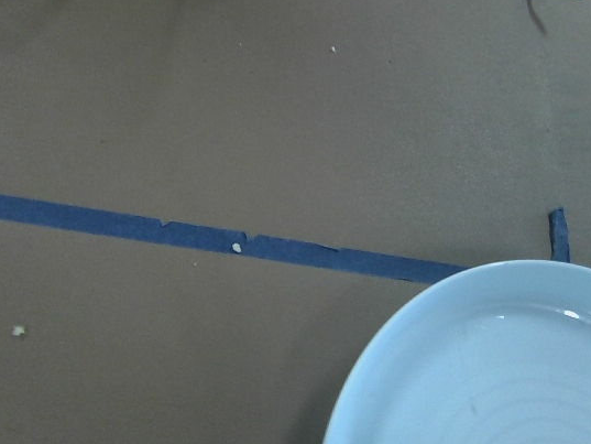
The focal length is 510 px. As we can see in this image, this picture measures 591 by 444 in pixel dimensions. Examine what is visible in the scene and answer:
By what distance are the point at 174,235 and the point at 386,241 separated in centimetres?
9.1

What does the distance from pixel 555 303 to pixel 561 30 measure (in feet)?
0.564

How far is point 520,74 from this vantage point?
275 millimetres

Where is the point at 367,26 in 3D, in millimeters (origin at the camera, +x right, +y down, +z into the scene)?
(38, -102, 267)

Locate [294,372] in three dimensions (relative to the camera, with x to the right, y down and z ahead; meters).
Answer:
(0.000, 0.058, 0.197)

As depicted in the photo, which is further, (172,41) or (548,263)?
(172,41)

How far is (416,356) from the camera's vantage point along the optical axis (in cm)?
19.7

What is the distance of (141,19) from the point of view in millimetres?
244

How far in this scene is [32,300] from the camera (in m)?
0.188

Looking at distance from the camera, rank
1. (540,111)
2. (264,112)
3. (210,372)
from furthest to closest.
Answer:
(540,111) > (264,112) > (210,372)

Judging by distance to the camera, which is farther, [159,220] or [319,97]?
[319,97]

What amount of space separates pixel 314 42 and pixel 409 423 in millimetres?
181

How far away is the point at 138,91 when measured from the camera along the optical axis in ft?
0.748

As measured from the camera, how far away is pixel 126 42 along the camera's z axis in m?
0.237

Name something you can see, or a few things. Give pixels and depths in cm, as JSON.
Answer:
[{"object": "plate", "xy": [495, 392], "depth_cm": 20.3}]

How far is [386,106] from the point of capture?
0.250 metres

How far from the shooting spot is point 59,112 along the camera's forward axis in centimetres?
21.8

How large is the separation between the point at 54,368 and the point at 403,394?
127mm
